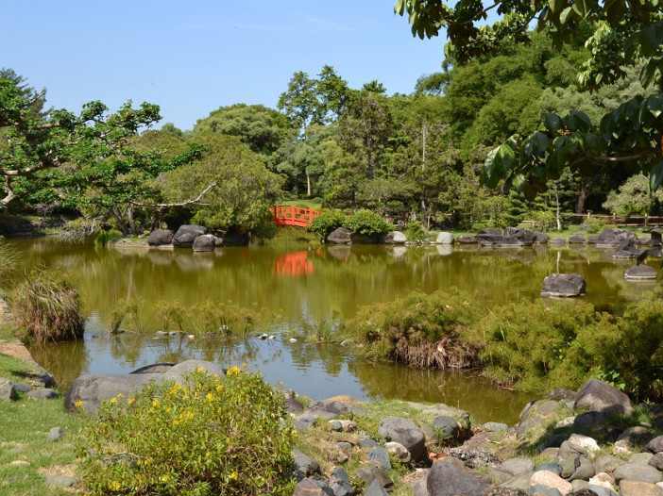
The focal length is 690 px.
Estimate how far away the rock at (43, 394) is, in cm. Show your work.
Opposite edges: (26, 393), (59, 393)
Actual size ≈ 33.6 cm
Size in pixels = 59 − 26 = 33 px
Depth = focal length × actual size ÷ size in pixels = 690 × 33.6 ÷ 33 = 702.5 cm
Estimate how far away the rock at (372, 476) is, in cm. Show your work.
Opposite edges: (358, 476), (392, 479)
Actual size ≈ 27.0 cm
Size in pixels = √((392 − 358)² + (479 − 476)²) = 34 px
Depth = focal length × actual size ÷ size in pixels = 690 × 27.0 ÷ 34 = 547.9 cm
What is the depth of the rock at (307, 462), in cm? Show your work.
Opposite edges: (299, 450), (299, 477)
Actual size ≈ 20.2 cm
Size in pixels = 477 − 450 = 27 px
Depth = focal length × actual size ÷ size in pixels = 690 × 20.2 ÷ 27 = 516.2 cm
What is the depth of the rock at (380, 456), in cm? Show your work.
Opposite edges: (379, 445), (379, 467)
Actual size ≈ 19.1 cm
Size in pixels = 467 − 445 = 22 px
Depth = focal length × actual size ÷ size in pixels = 690 × 19.1 ÷ 22 = 599.0 cm
